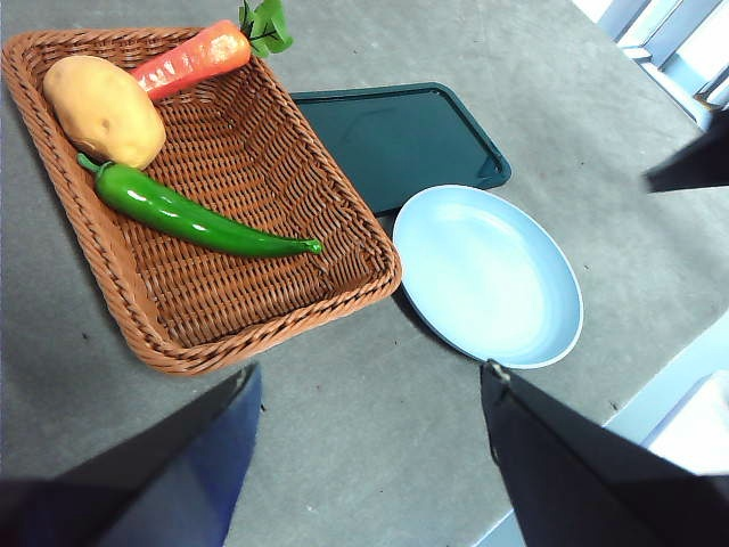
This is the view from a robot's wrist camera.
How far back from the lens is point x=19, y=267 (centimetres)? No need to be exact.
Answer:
34 centimetres
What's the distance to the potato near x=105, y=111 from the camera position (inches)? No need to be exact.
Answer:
14 inches
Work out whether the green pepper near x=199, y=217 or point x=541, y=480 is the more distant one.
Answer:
The green pepper near x=199, y=217
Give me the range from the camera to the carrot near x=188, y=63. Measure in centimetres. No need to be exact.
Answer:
41 centimetres
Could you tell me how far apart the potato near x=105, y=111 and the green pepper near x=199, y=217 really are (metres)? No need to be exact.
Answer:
0.09 metres
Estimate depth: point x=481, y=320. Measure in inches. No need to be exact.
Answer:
18 inches
